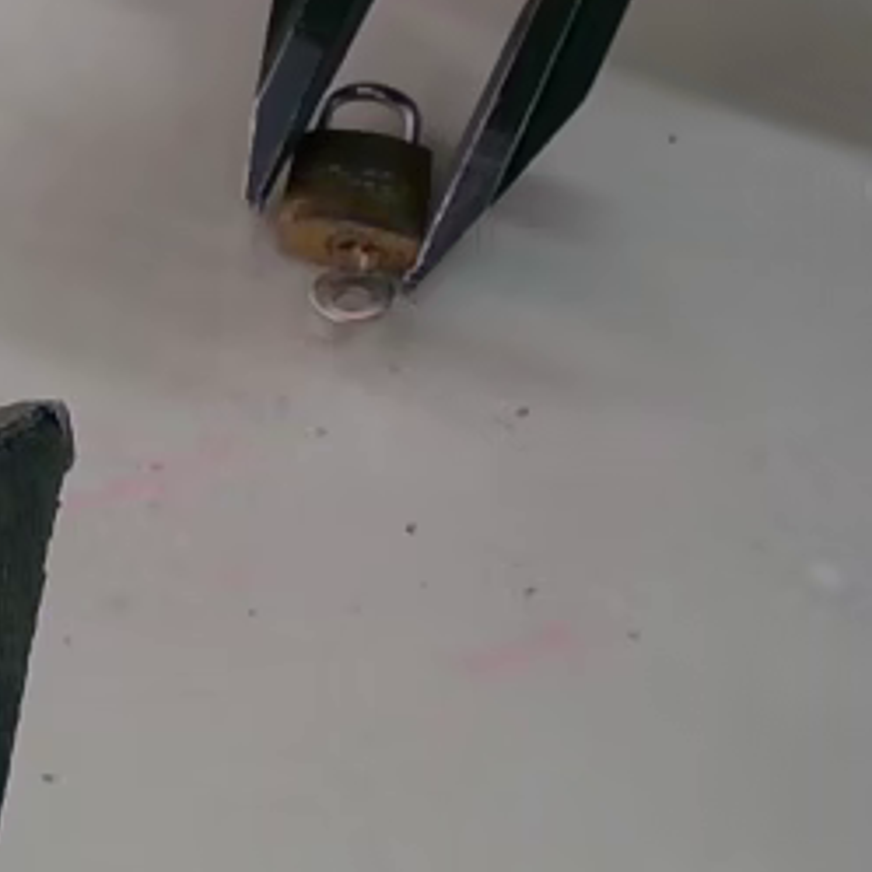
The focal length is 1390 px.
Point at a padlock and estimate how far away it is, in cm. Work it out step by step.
Position in the image: (358, 183)
Edges: (292, 156), (428, 201)
Size in the image = sqrt((428 - 292)^2 + (201 - 156)^2) = 143 px
True size ≈ 2.3 cm
Distance = focal length * true size / size in the image = 1390 * 2.3 / 143 = 22.4 cm
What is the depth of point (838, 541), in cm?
19.7
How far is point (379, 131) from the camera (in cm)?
23.7
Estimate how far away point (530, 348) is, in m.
0.211
